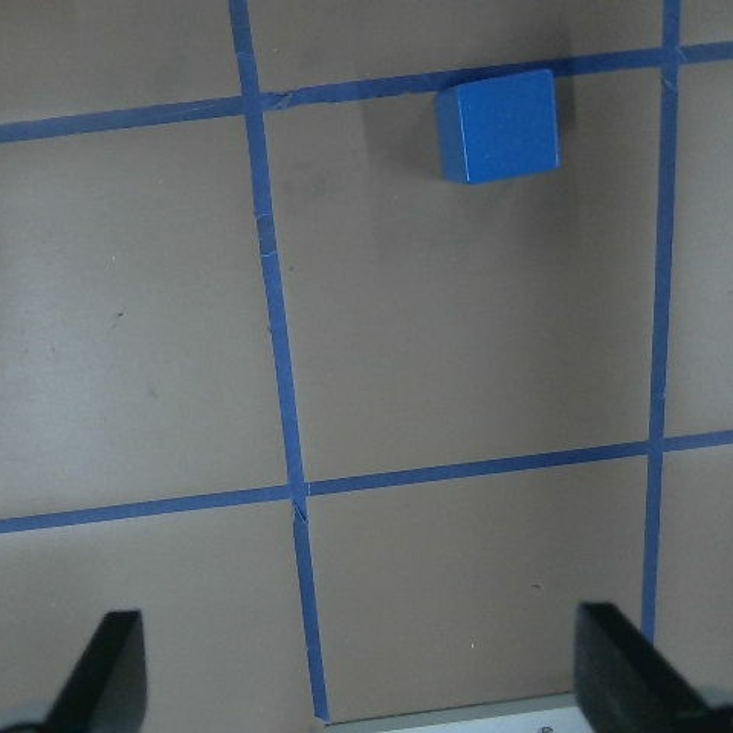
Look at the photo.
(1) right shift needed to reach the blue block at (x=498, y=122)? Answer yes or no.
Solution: yes
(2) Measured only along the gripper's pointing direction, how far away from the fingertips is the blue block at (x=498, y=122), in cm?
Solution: 21.2 cm
